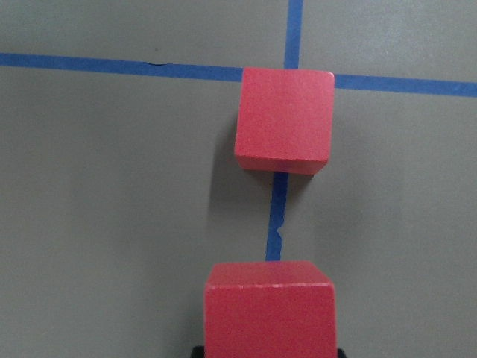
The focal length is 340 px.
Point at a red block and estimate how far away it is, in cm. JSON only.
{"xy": [269, 309], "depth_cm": 13.3}
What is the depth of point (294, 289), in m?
0.133
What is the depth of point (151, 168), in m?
0.238
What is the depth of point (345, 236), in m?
0.222
